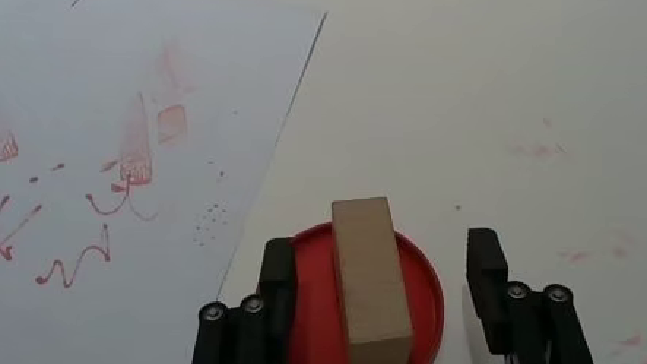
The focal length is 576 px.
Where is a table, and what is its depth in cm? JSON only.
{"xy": [601, 92], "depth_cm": 27.7}
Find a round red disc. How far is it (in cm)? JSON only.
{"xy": [424, 306], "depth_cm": 18.9}
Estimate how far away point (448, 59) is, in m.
0.285
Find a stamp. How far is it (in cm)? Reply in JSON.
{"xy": [371, 282], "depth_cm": 15.4}
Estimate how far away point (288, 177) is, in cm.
23.7
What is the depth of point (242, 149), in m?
0.243
